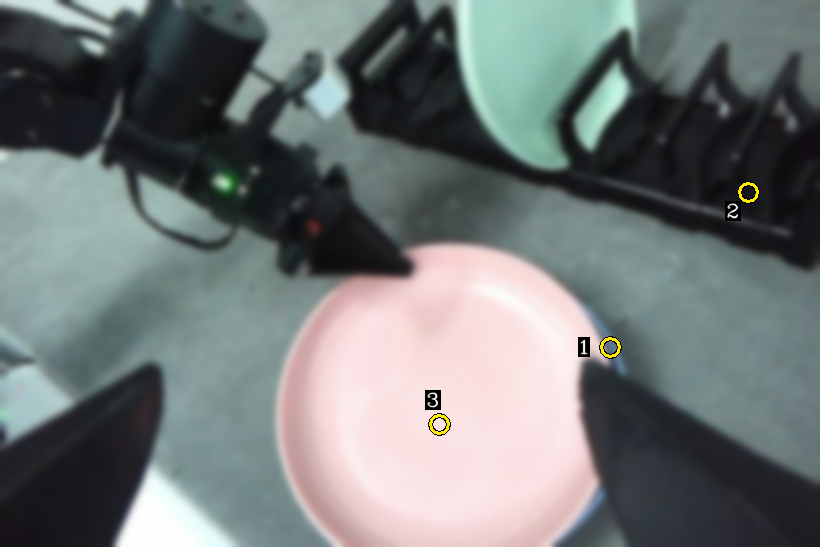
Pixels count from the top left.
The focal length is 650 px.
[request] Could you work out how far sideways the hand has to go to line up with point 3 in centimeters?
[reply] 4.4 centimetres right
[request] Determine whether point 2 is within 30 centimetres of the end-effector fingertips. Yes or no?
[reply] no
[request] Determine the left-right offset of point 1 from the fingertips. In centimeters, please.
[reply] 14.7 centimetres right
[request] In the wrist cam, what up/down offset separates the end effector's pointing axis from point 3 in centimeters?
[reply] 19.9 centimetres down
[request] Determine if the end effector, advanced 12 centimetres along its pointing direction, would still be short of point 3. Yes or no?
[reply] yes
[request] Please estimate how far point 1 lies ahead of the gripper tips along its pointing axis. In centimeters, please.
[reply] approximately 24.2 centimetres
